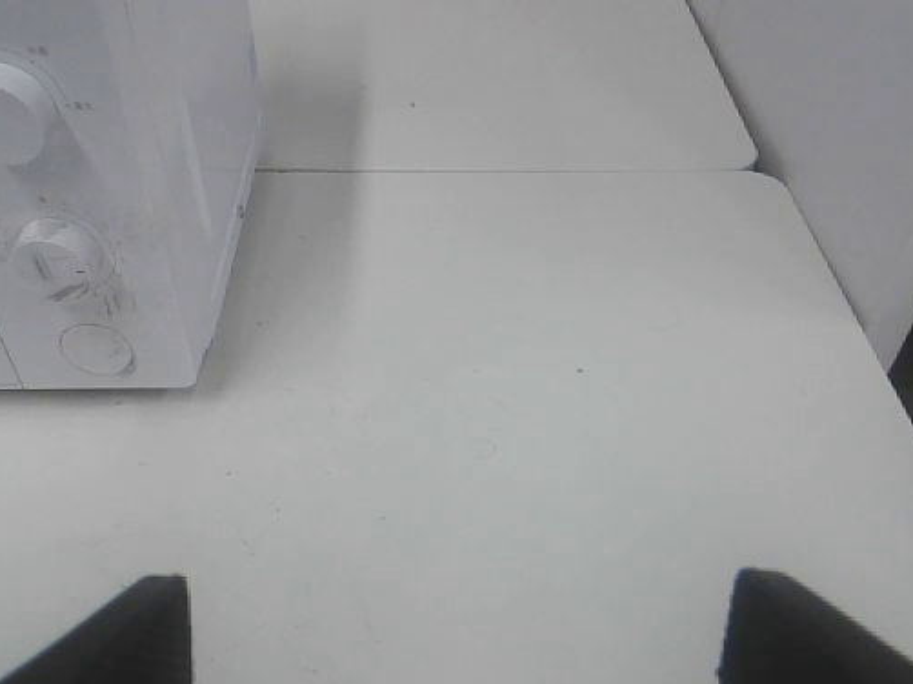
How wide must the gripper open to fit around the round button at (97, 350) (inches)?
1.4in
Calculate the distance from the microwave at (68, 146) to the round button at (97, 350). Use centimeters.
11.9cm
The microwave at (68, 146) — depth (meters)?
0.391m
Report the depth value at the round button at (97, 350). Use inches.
18.7in
